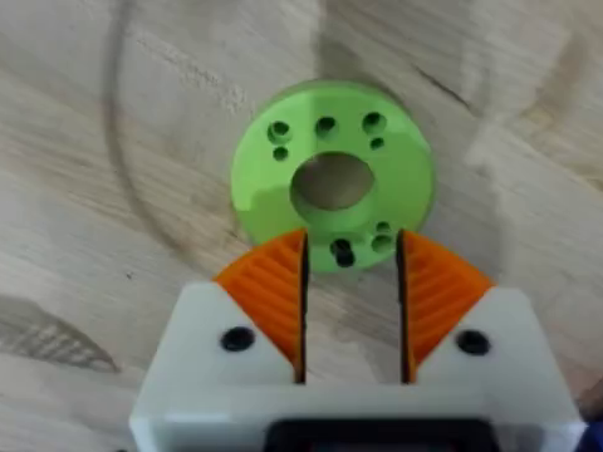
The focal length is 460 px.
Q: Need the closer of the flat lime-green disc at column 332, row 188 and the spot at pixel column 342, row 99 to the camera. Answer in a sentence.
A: Between the flat lime-green disc at column 332, row 188 and the spot at pixel column 342, row 99, the one that comes first in depth is the spot at pixel column 342, row 99.
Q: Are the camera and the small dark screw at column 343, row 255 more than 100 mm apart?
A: Yes.
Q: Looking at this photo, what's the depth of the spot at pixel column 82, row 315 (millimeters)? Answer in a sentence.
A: From the viewpoint of this photo, the spot at pixel column 82, row 315 is 265 mm away.
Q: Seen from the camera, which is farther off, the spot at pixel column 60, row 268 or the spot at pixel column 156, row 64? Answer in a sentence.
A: From the camera's viewpoint, the farther of the spot at pixel column 60, row 268 and the spot at pixel column 156, row 64 is the spot at pixel column 60, row 268.
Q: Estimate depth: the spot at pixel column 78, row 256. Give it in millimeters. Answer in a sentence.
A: Judging by eye, the spot at pixel column 78, row 256 is 245 mm from the camera.
